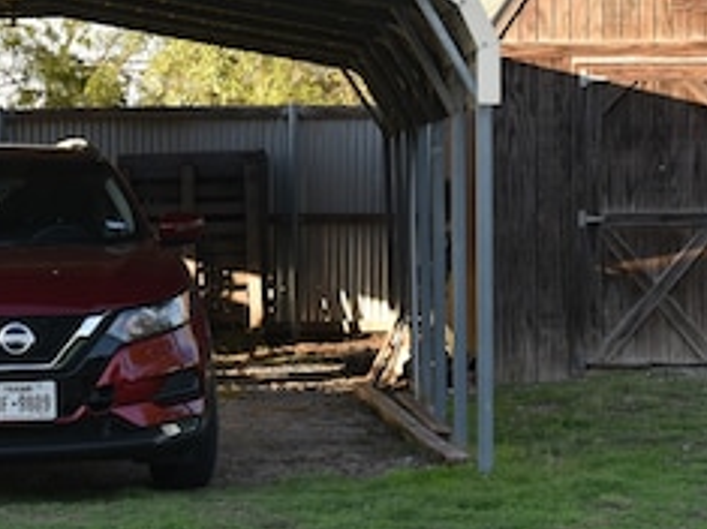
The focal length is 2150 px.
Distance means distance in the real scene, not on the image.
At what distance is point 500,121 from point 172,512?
7.93 meters

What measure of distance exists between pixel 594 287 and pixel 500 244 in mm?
834

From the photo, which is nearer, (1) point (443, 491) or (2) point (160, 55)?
(1) point (443, 491)

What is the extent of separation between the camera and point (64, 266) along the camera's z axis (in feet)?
34.4

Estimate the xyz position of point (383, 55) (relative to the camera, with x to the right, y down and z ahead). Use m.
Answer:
(0.20, -1.43, 14.92)

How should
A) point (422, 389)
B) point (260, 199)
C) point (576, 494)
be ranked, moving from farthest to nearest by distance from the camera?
point (260, 199) → point (422, 389) → point (576, 494)

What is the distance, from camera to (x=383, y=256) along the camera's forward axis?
73.3 feet

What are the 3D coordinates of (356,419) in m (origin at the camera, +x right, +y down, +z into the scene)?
(0.02, 1.05, 14.57)

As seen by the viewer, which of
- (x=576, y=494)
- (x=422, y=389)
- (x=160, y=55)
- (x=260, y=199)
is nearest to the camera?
(x=576, y=494)

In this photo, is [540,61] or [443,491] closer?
[443,491]

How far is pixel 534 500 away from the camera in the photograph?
33.3 ft

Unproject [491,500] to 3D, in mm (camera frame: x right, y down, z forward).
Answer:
(649, 1110, 10168)

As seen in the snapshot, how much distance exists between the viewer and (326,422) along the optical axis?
14.4m

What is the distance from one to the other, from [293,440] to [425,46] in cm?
252

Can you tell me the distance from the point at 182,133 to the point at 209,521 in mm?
12784

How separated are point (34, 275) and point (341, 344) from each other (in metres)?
11.3

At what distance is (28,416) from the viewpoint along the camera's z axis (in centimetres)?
997

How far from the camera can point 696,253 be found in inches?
687

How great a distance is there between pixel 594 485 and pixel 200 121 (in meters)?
12.0

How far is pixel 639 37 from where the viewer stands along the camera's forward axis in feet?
56.6

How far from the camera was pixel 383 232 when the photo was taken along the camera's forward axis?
2222 centimetres

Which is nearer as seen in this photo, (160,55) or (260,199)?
(260,199)

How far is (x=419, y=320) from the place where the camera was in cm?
1535
